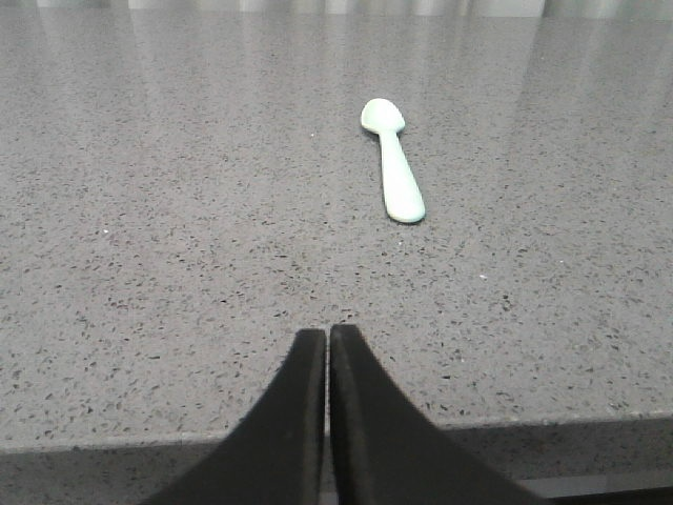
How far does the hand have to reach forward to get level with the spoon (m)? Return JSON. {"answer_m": 0.29}
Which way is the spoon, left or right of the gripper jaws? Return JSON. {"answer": "right"}
